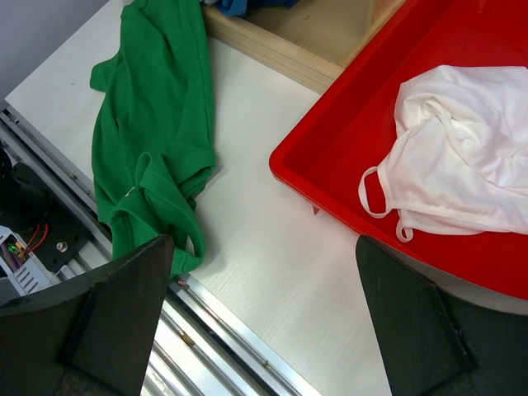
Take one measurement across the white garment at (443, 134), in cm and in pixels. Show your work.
Physical span: about 19.0 cm
Opposite edges: (443, 66), (443, 233)
Apparent span = 233 - 66 = 167 px
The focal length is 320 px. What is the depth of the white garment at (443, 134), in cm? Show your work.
Distance from the camera = focal length * physical span / apparent span = 320 * 19.0 / 167 = 36.4 cm
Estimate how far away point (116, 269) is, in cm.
10.1
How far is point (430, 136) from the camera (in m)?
0.34
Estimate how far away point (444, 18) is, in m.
0.44
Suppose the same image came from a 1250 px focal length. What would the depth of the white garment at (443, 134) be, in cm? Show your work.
Distance from the camera = focal length * physical span / apparent span = 1250 * 19.0 / 167 = 142.2 cm
